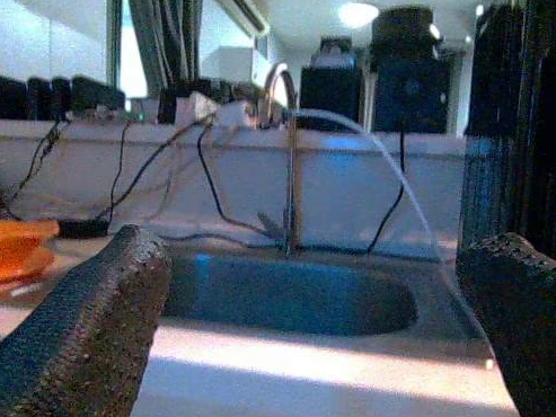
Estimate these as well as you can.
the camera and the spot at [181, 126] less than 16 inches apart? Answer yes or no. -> no
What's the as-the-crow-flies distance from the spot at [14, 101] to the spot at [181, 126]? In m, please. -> 0.463 metres
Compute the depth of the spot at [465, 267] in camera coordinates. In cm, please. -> 10.2 centimetres
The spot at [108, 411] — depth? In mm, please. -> 71 millimetres
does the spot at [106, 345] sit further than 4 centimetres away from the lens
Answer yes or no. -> yes
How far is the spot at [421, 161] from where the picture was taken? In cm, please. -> 81.8 centimetres
